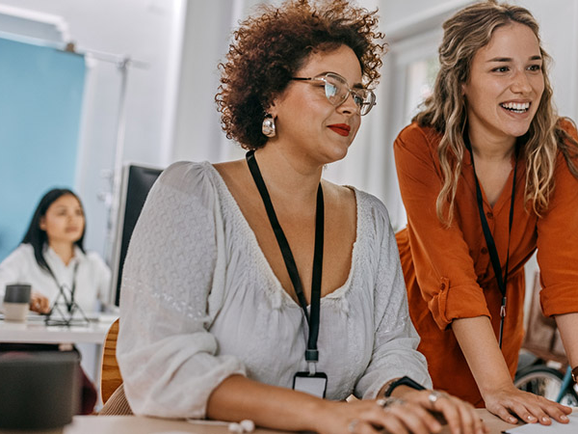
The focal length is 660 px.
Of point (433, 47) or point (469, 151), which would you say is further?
point (433, 47)

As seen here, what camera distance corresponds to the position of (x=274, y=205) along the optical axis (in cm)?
129

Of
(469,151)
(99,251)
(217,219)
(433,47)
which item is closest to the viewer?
(217,219)

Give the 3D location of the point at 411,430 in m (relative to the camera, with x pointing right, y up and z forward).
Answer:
(0.16, -0.28, 0.86)

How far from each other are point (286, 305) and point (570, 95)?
241 centimetres

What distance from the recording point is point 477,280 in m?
1.64

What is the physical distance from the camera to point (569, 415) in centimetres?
119

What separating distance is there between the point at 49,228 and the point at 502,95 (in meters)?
3.02

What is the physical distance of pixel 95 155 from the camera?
5154 millimetres

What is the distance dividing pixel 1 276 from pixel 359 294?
276 cm

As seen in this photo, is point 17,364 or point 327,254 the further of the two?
point 327,254

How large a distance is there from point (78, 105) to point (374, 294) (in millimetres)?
4231

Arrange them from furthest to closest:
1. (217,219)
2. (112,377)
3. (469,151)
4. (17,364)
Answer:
(469,151) > (112,377) > (217,219) > (17,364)

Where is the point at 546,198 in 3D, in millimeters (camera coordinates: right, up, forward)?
(621, 45, 1566)

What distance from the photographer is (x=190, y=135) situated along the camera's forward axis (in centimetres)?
474

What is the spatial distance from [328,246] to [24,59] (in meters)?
4.28

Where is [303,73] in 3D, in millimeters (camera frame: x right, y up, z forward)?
(30, 285, 1318)

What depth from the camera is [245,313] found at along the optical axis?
112 cm

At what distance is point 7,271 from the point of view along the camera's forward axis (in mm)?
3540

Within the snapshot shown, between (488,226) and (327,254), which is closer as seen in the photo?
(327,254)

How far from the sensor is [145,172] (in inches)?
93.4

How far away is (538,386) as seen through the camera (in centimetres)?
304

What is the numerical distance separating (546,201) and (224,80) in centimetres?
81
